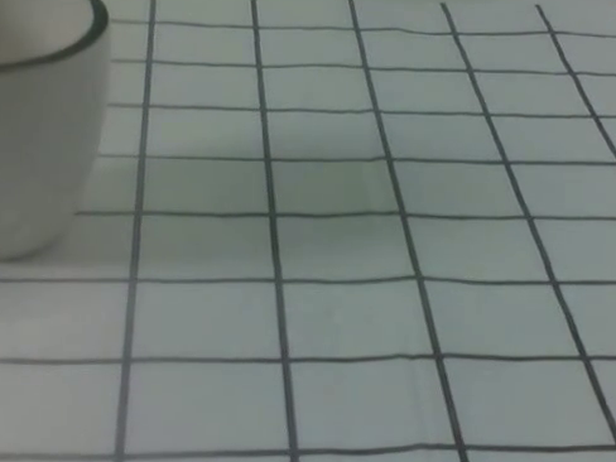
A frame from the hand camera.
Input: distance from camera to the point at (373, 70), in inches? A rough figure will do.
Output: 20 inches
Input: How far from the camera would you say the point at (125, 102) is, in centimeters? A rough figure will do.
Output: 48 centimeters
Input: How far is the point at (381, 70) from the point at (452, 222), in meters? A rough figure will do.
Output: 0.12 meters
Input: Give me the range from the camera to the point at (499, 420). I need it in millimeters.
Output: 329 millimeters
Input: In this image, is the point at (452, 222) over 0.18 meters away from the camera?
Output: yep
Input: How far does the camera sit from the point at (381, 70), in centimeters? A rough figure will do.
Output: 51 centimeters
